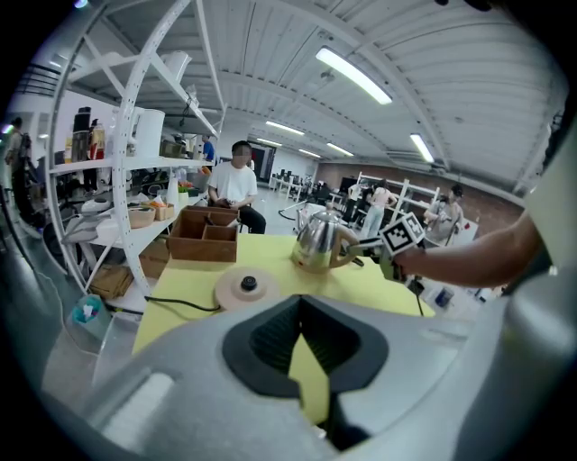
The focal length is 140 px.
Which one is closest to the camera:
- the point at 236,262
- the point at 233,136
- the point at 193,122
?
the point at 236,262

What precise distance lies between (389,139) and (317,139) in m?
2.448

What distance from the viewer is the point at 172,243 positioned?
29.9 cm

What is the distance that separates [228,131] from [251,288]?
20.042 ft

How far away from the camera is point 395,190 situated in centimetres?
384.4

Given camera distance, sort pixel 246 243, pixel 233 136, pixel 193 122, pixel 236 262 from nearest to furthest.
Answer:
pixel 236 262 < pixel 246 243 < pixel 193 122 < pixel 233 136

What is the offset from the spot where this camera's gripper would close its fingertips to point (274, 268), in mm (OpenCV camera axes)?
(-73, 74, 303)

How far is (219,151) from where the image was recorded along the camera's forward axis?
447.4 centimetres

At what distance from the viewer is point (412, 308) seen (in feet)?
1.103

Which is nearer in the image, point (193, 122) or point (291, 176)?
point (193, 122)

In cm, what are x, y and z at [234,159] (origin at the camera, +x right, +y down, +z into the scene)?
(-67.2, -76.4, 135.0)

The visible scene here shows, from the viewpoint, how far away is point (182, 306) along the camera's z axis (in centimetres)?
20.8

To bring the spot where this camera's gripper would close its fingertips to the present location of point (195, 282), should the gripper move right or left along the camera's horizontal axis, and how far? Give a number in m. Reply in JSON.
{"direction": "left", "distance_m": 0.254}

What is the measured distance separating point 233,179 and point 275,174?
12.957 ft

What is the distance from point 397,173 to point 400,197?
44.09 inches

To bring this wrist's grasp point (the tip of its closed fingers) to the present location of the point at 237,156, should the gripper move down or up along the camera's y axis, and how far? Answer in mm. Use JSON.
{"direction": "up", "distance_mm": 840}

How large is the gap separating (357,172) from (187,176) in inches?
222.80

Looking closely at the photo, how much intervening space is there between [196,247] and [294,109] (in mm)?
4167

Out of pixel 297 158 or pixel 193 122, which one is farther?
pixel 297 158

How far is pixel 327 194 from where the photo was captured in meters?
4.130

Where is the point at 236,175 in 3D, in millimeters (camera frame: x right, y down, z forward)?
(-673, -613, 1437)

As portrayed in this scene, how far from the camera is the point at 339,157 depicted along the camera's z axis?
5.209m

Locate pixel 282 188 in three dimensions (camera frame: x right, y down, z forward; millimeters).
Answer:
(-506, -1595, 5321)

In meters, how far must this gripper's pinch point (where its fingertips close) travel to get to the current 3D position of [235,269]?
0.289

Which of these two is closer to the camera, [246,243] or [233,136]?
[246,243]

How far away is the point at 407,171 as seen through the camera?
11.677ft

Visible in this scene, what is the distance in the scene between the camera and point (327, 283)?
0.404 m
